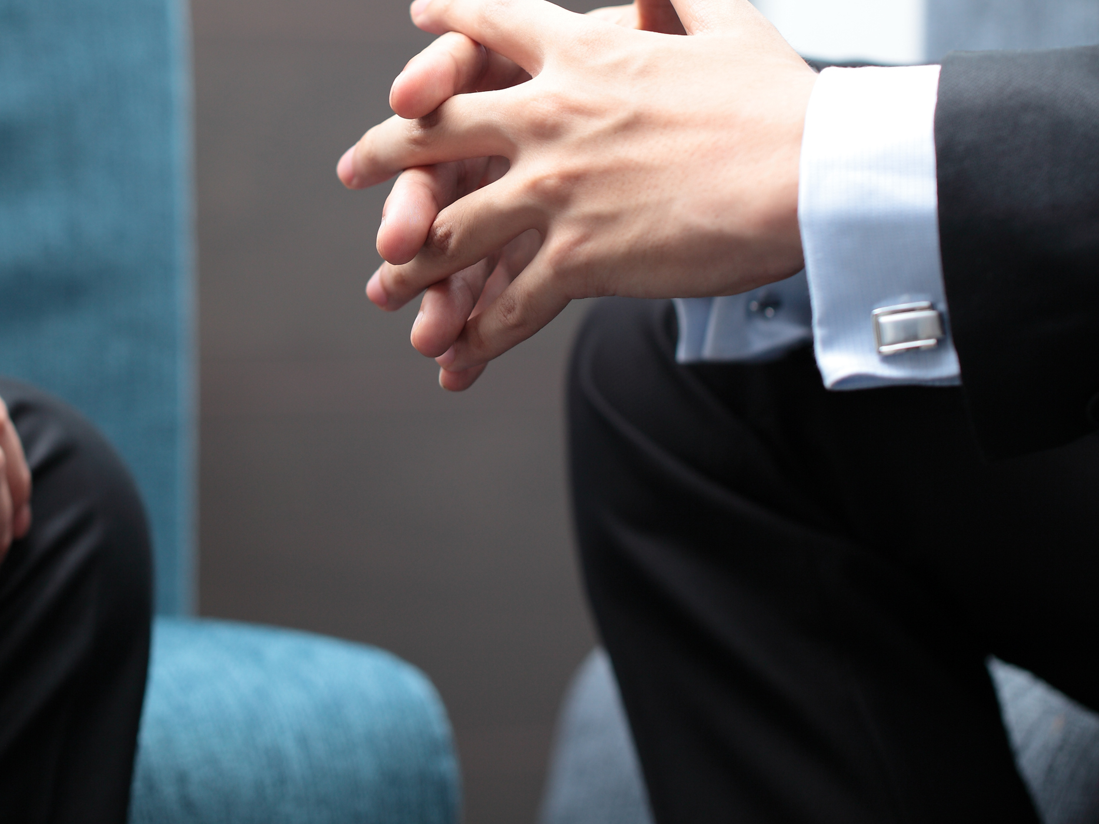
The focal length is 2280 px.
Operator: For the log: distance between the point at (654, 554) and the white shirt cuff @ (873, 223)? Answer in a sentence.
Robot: The white shirt cuff @ (873, 223) lies at a distance from the point at (654, 554) of about 0.19 m.
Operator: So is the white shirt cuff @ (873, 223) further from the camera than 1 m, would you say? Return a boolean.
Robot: false
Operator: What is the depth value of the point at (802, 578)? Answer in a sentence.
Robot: Looking through the camera, the point at (802, 578) is about 0.79 m away.
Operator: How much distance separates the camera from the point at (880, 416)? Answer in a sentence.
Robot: The point at (880, 416) appears at a camera distance of 0.79 m.
